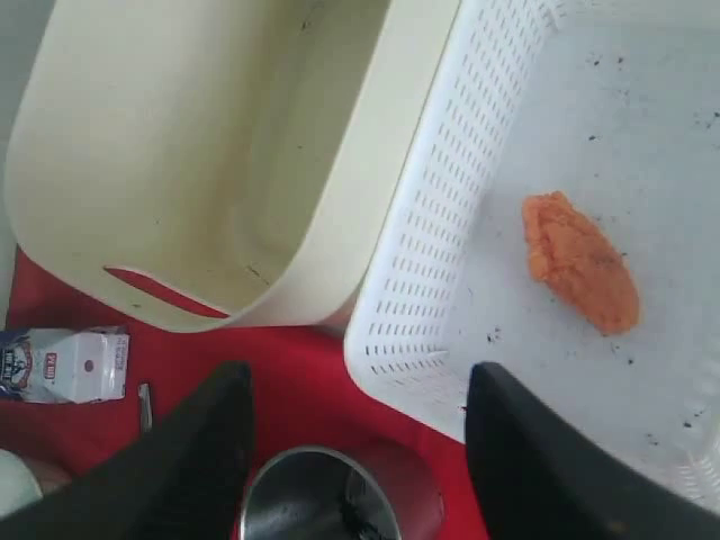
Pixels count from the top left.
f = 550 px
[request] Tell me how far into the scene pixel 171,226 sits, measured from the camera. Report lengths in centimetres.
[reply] Roughly 34.0 centimeters from the viewpoint.
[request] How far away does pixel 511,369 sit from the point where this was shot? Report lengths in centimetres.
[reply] Approximately 27.7 centimeters.
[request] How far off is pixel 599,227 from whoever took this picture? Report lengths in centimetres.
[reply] That's 27.0 centimeters.
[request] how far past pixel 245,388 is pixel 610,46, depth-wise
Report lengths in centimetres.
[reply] by 17.3 centimeters
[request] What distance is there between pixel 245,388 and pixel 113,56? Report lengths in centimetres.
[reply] Somewhere around 24.5 centimeters.
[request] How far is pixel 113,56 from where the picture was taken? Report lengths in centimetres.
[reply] Depth: 29.0 centimeters.
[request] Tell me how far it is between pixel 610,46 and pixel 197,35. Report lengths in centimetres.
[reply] Just about 22.6 centimeters.
